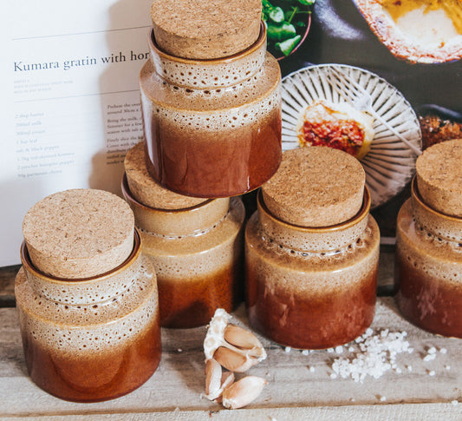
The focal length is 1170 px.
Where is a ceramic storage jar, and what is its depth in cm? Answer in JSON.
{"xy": [86, 297], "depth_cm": 68.0}
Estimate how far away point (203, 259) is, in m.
0.738
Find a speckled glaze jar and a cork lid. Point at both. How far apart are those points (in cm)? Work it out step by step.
Speckled glaze jar: pixel (311, 266), depth ≈ 71.3 cm
Cork lid: pixel (79, 233), depth ≈ 68.2 cm
Gap across the image ≈ 13.9 cm
Depth gap = 71.3 − 68.2 = 3.1 cm
Straight-line distance = √(gap across the image² + depth gap²) = √(13.9² + 3.1²) = 14.2 cm
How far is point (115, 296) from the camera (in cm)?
69.0
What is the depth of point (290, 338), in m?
0.745
